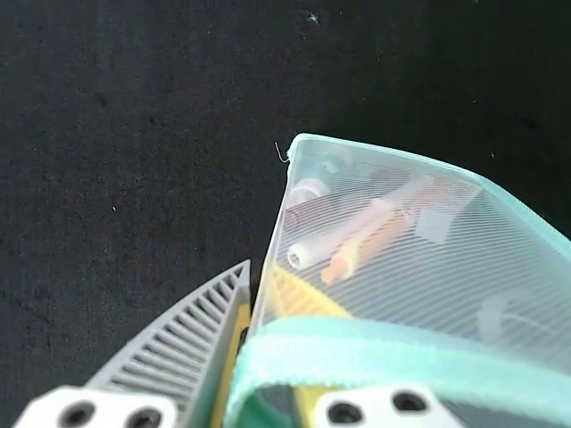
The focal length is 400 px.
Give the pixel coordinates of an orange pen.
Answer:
[366, 242]

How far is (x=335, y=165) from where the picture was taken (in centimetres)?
22.8

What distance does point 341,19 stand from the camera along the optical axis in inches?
8.94

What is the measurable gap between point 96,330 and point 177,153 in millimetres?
126

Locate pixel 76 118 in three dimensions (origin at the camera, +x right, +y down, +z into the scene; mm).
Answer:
(-117, -53, 239)

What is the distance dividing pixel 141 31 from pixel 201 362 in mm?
203

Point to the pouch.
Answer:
(428,259)

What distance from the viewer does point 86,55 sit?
0.762 feet

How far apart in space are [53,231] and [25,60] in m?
0.101

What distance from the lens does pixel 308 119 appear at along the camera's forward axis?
9.34 inches

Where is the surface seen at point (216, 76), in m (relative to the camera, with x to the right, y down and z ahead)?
(-0.034, -0.076, 0.233)

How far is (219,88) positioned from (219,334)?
0.558 ft

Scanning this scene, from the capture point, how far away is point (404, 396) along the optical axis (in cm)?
7.5

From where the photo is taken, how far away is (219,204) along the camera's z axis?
0.247m

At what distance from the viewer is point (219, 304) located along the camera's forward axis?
0.108 metres

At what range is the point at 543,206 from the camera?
0.247 m
